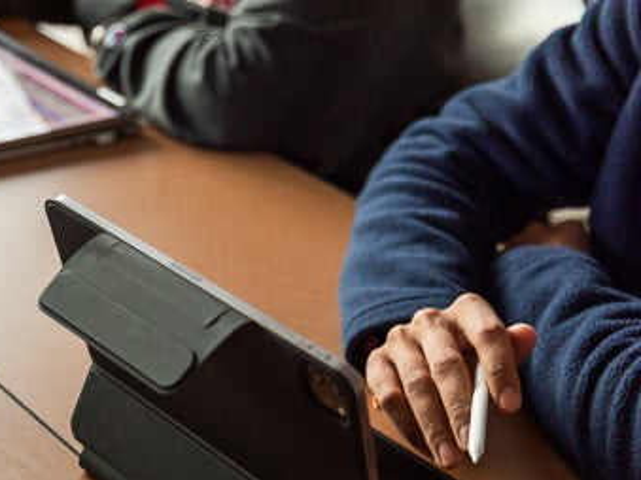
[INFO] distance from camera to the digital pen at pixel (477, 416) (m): 1.43
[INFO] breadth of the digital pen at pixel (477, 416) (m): 0.01
